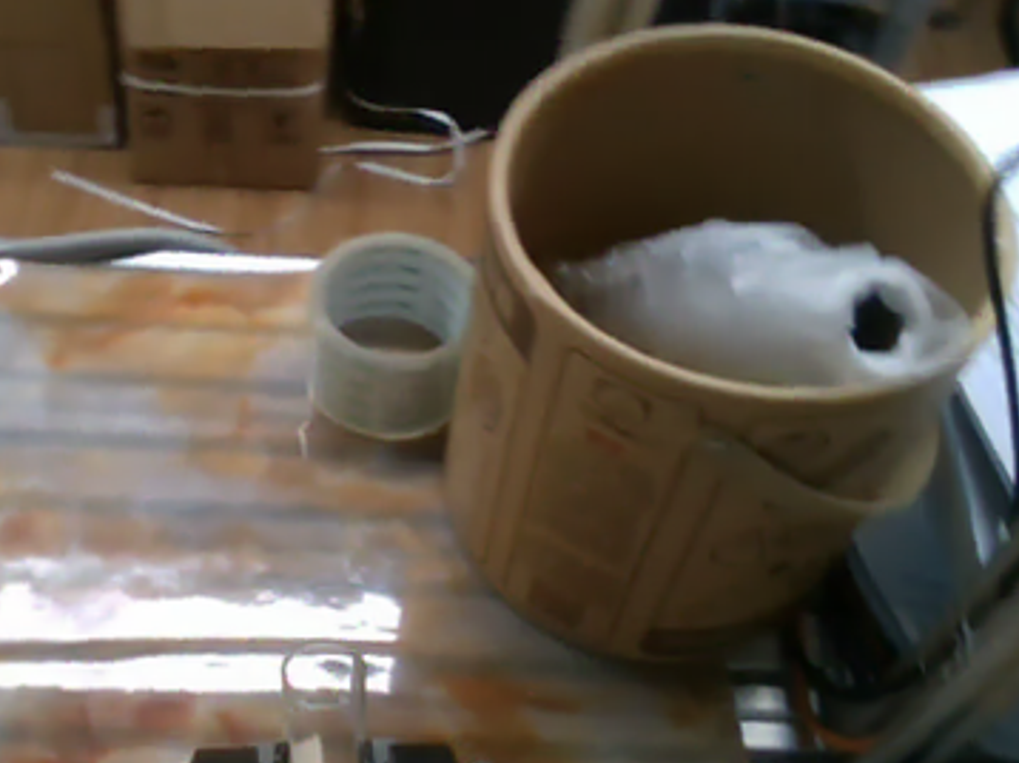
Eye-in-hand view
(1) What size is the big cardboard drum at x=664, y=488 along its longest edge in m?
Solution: approximately 0.281 metres
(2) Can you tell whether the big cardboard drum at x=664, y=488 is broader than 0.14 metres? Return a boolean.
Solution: true
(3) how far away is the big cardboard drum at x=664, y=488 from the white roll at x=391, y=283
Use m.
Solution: approximately 0.251 metres
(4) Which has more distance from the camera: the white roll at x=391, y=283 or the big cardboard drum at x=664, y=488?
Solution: the white roll
